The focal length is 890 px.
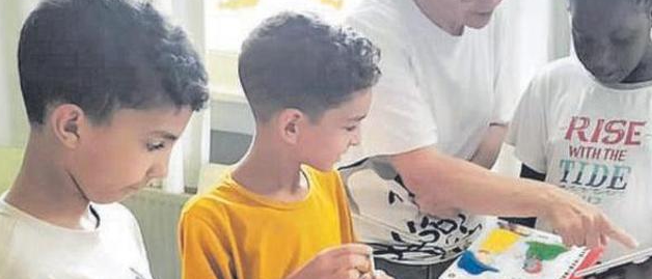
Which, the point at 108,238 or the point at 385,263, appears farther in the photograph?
the point at 385,263

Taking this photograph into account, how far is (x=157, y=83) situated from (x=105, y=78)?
58mm

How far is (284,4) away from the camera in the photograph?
9.64 ft

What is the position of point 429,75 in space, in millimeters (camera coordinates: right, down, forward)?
(180, -112, 1552)

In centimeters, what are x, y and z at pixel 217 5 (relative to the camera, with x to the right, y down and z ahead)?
(-35, -44, 305)

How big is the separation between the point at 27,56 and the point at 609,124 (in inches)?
36.5

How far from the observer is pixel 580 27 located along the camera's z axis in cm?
142

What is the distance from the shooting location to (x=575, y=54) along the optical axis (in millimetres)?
1536

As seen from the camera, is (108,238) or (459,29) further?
(459,29)

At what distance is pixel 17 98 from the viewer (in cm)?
332

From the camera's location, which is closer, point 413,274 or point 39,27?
point 39,27

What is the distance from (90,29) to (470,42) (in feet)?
2.61

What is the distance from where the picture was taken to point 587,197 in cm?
151

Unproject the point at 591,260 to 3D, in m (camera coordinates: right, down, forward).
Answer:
(0.43, 0.20, 1.41)

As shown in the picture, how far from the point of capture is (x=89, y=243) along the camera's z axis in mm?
1072

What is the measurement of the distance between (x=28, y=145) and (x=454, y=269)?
2.27ft

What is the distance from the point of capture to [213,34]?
3.05 meters

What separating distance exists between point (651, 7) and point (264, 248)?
73 cm

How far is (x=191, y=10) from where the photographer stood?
286 centimetres

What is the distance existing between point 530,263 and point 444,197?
18 cm

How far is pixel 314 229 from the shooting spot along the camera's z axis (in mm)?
1418
